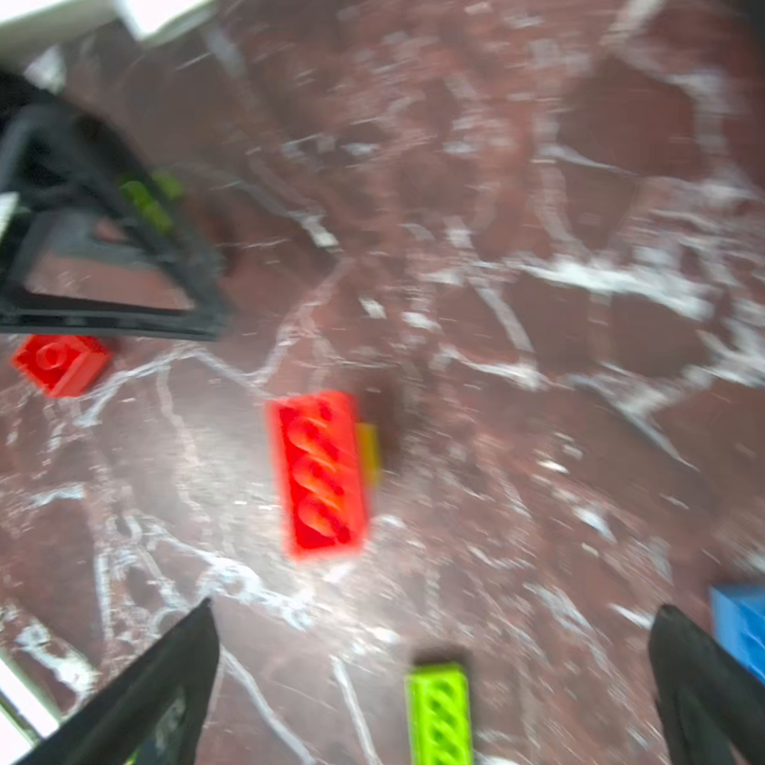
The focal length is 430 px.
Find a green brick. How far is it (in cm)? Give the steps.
Pixel: (440, 728)
Edge pixels: (409, 721), (469, 717)
Apparent size = √((469 − 409)² + (721 − 717)²) = 60 px
True size ≈ 3.4 cm
Depth = focal length × true size ÷ apparent size = 430 × 3.4 ÷ 60 = 24.4 cm
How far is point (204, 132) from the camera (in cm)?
27.7
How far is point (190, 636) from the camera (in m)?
0.09
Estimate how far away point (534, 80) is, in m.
0.28
